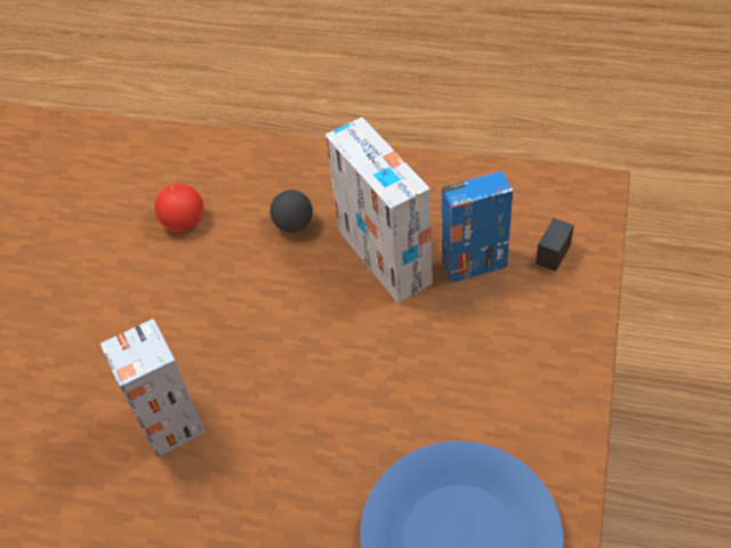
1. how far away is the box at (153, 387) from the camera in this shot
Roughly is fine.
Relative to the camera, the box at (153, 387) sits at a depth of 1.1 m.
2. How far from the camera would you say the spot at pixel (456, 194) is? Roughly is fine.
The spot at pixel (456, 194) is at a depth of 1.2 m.
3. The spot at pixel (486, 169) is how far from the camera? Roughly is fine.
The range from the camera to the spot at pixel (486, 169) is 1.5 m.
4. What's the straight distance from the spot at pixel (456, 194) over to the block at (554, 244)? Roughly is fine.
The distance of the spot at pixel (456, 194) from the block at (554, 244) is about 0.2 m.
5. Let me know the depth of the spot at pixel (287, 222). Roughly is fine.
In this image, the depth of the spot at pixel (287, 222) is roughly 1.4 m.
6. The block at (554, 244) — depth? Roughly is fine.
Relative to the camera, the block at (554, 244) sits at a depth of 1.3 m.
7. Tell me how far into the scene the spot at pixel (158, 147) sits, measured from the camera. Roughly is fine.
The range from the camera to the spot at pixel (158, 147) is 1.6 m.
